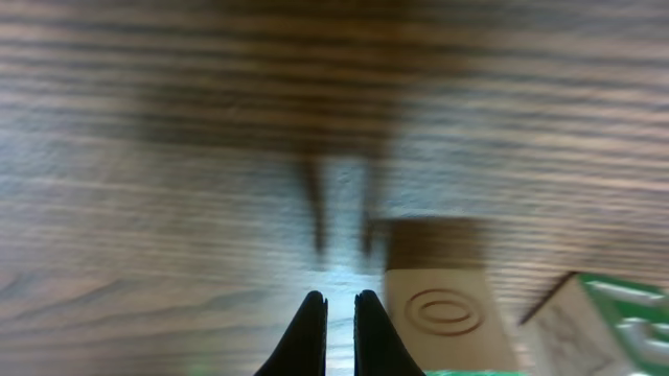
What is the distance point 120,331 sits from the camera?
0.431 feet

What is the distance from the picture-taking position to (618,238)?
9.1 centimetres

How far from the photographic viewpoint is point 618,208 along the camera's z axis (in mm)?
85

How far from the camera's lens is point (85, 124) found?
0.256ft

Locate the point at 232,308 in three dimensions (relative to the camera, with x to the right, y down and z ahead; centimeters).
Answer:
(-3.6, 4.2, 11.8)

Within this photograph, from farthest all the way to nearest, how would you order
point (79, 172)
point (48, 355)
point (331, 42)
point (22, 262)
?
1. point (48, 355)
2. point (22, 262)
3. point (79, 172)
4. point (331, 42)

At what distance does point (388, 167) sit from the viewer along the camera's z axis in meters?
0.08

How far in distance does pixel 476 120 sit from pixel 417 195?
0.02 metres

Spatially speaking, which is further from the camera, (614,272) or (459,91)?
(614,272)

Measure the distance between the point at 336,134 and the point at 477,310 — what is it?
61 millimetres

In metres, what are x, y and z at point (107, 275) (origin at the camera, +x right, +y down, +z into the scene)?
(-0.075, 0.028, 0.110)

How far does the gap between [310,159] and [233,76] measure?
25 millimetres

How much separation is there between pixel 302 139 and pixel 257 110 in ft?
0.04

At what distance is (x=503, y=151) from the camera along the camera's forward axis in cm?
7.7

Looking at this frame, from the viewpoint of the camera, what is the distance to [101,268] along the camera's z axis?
4.28 inches

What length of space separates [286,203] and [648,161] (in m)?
0.09

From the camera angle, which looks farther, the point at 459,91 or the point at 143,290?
the point at 143,290

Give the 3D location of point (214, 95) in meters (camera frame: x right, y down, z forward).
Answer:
(-0.026, -0.020, 0.072)

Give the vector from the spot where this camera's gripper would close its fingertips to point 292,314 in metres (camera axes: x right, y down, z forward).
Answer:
(-0.014, 0.010, 0.024)

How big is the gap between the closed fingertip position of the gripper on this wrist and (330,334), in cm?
3.6

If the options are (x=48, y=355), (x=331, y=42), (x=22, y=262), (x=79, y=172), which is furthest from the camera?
(x=48, y=355)

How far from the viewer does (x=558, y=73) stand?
0.07m

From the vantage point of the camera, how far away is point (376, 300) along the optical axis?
0.09 m

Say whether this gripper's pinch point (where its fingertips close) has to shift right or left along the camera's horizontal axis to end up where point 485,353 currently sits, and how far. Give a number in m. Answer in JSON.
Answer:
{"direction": "right", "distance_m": 0.038}

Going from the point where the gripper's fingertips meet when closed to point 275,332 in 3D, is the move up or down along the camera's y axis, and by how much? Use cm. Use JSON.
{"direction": "down", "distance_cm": 2.0}

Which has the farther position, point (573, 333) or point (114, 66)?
point (573, 333)

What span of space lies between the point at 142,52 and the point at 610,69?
0.09 meters
